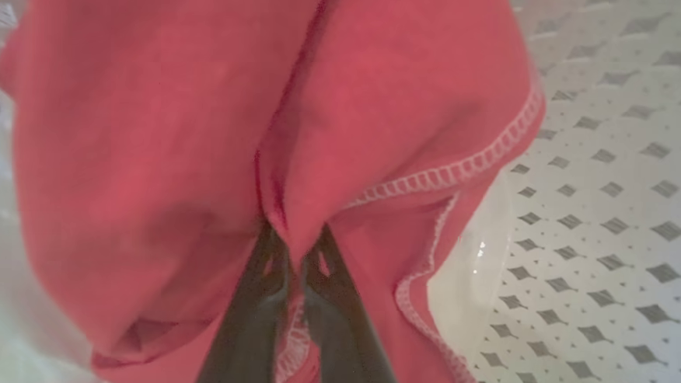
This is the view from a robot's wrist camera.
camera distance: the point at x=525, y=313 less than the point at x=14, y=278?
Nope.
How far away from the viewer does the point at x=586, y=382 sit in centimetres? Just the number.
12.7
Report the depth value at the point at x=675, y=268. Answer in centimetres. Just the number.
10.5
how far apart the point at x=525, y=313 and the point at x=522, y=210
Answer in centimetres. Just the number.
3.9
